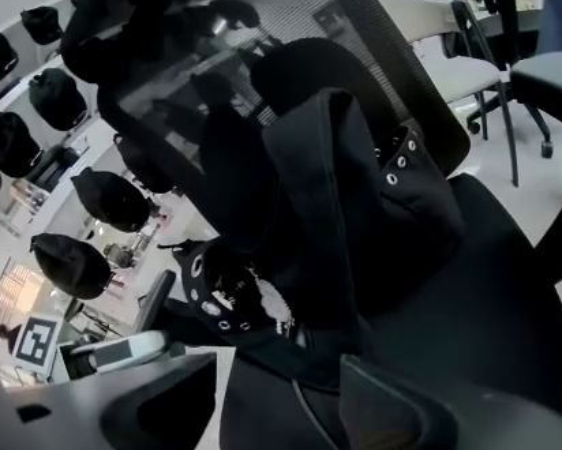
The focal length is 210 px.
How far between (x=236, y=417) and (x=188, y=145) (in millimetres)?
506

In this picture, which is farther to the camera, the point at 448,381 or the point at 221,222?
the point at 221,222

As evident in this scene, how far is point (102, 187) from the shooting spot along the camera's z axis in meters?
0.461

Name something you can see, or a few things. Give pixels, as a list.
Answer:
- bag [341, 194]

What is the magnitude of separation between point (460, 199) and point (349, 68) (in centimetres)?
23.9

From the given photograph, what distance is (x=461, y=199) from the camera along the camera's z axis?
254 millimetres

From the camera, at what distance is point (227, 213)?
40.5cm

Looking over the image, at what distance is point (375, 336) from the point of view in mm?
233

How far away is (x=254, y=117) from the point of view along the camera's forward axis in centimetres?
30.3

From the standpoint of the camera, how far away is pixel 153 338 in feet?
0.525

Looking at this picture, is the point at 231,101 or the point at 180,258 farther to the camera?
the point at 180,258

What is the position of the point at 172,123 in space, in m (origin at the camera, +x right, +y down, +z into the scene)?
(-0.197, -0.193, 0.343)

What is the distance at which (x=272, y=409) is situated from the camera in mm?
247

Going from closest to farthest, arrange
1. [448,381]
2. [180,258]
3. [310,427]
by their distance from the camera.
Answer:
[448,381], [310,427], [180,258]

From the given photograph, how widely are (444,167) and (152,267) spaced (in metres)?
0.777

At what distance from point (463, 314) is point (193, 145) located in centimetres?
47.4

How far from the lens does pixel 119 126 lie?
37.0 centimetres

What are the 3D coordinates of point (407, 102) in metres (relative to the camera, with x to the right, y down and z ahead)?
(0.162, -0.163, 0.232)
